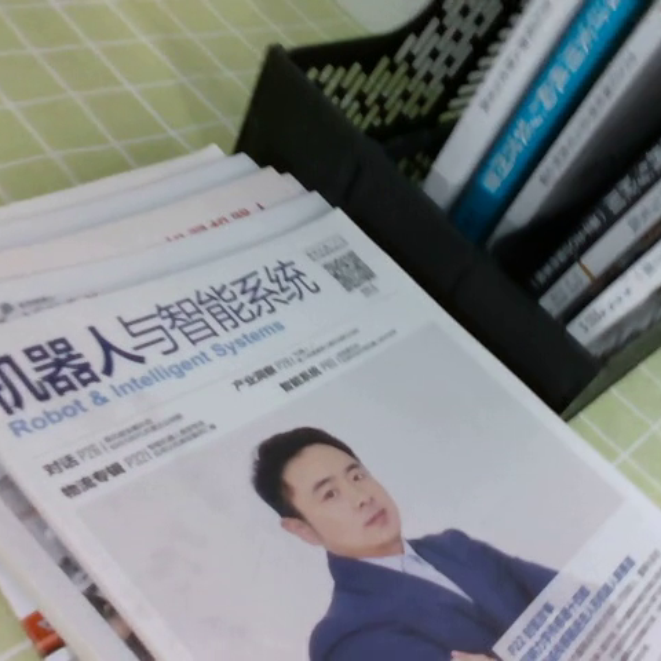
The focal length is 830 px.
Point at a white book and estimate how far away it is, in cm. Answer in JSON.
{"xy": [536, 33], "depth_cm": 38.2}
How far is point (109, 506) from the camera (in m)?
0.29
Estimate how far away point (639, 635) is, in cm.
32.8
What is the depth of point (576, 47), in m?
0.38
